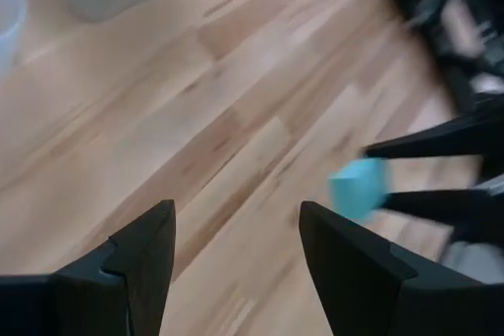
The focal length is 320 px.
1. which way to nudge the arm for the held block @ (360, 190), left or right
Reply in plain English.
Relative to the gripper, the held block @ (360, 190) is on the right.
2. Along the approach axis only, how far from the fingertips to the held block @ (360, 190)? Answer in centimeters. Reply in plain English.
Measured along the approach axis, the fingertips are short of the held block @ (360, 190) by 7 centimeters.
